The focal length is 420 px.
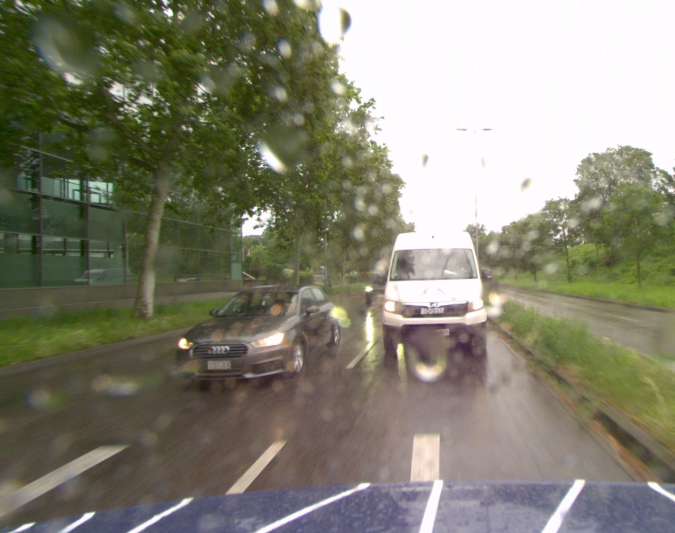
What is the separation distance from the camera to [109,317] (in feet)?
50.6

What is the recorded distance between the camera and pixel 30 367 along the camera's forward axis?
9.53 m

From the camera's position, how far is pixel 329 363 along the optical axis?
8326 millimetres

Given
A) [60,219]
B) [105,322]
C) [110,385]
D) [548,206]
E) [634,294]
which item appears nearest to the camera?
[110,385]

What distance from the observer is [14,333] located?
12910 mm

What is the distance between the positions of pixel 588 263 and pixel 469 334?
168 feet

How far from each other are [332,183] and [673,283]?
23.5 m

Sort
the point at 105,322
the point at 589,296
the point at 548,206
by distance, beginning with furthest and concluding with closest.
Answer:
the point at 548,206 > the point at 589,296 > the point at 105,322

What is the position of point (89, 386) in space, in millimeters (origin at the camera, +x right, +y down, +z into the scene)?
(-3826, 1975, 8032)

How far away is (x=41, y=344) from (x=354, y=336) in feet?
21.8

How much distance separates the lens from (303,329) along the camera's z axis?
7.33 m

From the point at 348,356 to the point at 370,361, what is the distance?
81 cm

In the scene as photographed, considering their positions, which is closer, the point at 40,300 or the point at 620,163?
the point at 40,300

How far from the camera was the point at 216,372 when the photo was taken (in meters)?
6.19

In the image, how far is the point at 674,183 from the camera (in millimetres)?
28010

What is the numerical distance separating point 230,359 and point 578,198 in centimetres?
4705

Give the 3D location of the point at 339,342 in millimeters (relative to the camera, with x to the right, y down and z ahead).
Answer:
(187, 1667, 9358)

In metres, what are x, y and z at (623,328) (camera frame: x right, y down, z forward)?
(8.42, 1.82, 10.62)

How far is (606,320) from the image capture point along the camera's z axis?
1248 cm

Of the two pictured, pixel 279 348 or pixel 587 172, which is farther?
pixel 587 172

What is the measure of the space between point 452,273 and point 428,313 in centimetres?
226

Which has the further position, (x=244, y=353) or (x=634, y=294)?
(x=634, y=294)

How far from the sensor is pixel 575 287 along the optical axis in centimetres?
3191
